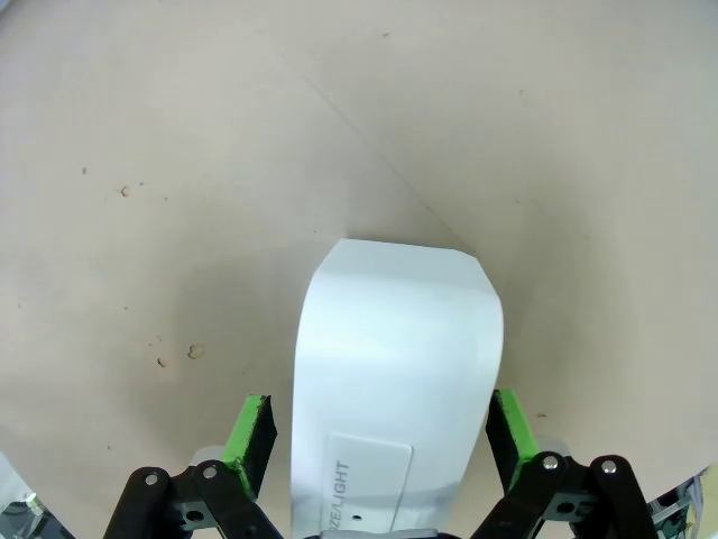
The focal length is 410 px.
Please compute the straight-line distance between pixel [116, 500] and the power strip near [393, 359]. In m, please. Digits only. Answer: 0.271
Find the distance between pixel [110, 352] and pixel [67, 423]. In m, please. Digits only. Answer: 0.089
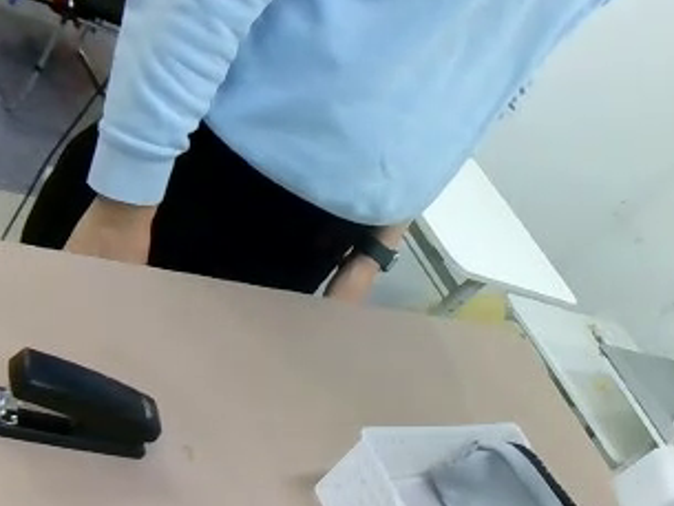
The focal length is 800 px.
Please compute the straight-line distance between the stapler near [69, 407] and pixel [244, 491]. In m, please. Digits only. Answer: 0.169
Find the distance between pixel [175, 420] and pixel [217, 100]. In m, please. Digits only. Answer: 0.317
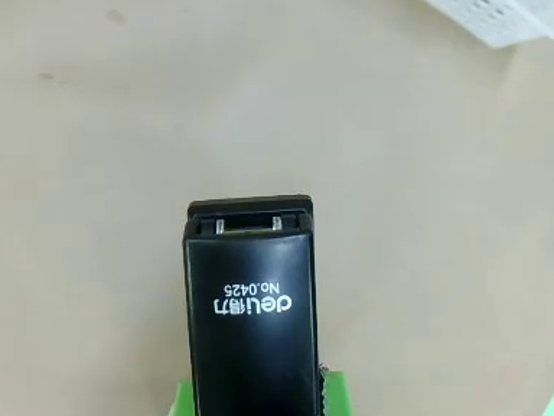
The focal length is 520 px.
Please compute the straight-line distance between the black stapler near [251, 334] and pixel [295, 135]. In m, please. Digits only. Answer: 0.228
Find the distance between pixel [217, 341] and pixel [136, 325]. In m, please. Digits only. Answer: 0.222
